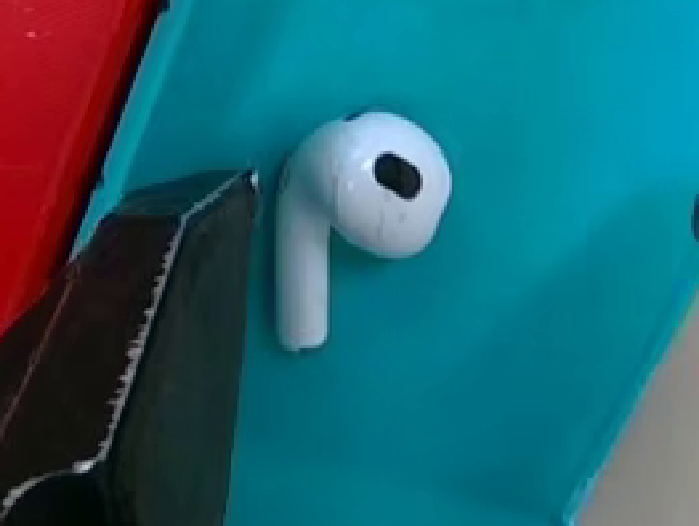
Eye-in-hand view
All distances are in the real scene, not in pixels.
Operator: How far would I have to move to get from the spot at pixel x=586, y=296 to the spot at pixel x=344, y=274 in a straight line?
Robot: 3 cm
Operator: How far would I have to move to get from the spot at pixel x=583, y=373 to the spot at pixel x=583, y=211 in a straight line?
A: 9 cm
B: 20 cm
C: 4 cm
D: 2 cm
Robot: D
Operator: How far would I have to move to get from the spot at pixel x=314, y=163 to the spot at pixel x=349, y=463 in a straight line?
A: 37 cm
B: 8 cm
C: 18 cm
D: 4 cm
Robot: D
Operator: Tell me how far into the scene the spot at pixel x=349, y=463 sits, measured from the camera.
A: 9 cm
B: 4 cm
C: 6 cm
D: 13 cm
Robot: D
